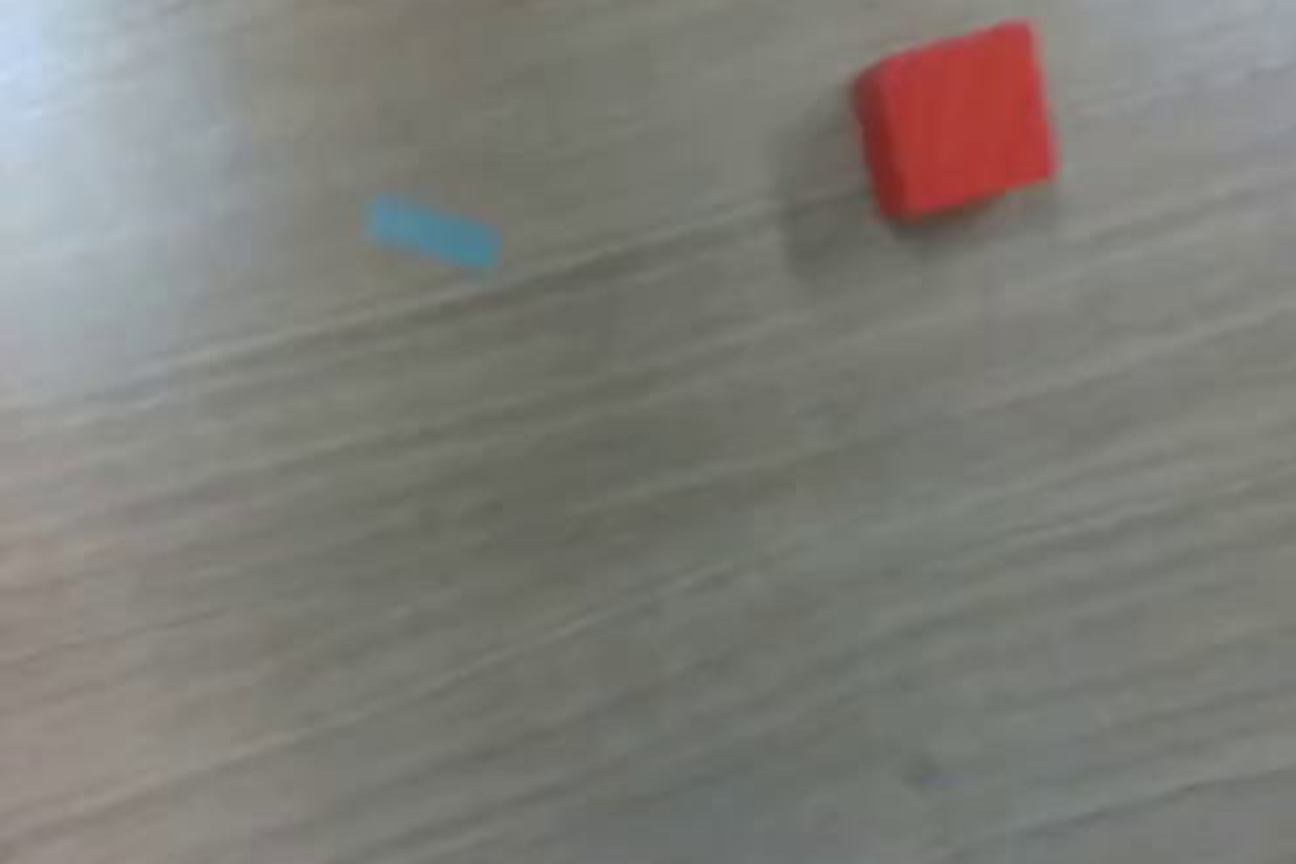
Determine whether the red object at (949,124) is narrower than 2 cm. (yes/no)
No
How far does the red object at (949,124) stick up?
3 cm
